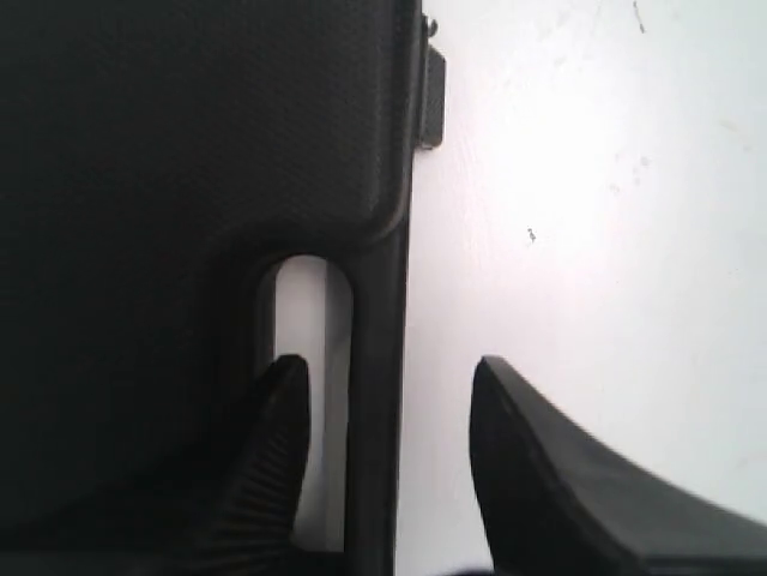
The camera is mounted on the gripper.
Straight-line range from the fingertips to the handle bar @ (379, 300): 4.0 cm.
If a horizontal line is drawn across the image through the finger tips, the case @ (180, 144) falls above it.
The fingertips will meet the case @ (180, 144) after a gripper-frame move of 4.6 cm left, 5.2 cm up and 3.3 cm forward.
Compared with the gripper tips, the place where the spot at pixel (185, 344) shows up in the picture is higher.
